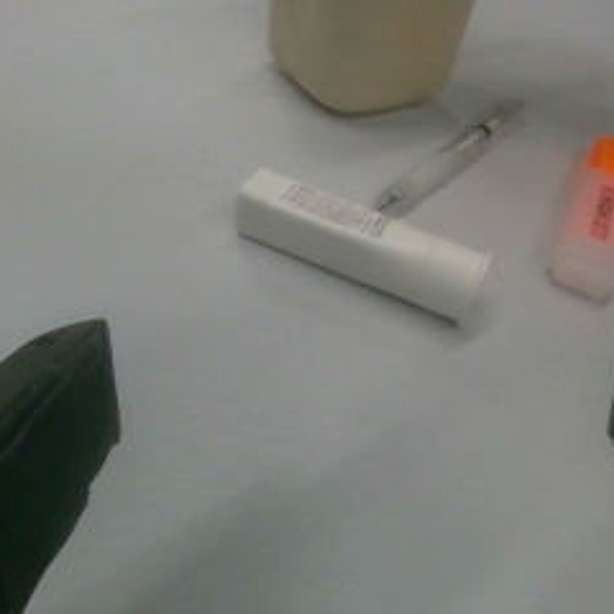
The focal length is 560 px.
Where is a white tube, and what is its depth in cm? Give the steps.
Position in the image: (331, 231)
Edge pixels: (240, 198), (476, 288)
Size in the image = sqrt((476 - 240)^2 + (288 - 198)^2) = 253 px
Physical size: about 8.6 cm
Distance = focal length * physical size / size in the image = 560 * 8.6 / 253 = 19.0 cm
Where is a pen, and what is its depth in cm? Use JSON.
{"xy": [446, 162], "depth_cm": 26.0}
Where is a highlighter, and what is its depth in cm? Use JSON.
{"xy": [589, 249], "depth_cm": 21.1}
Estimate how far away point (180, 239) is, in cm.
20.1
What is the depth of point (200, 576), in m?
0.13
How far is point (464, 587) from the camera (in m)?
0.13
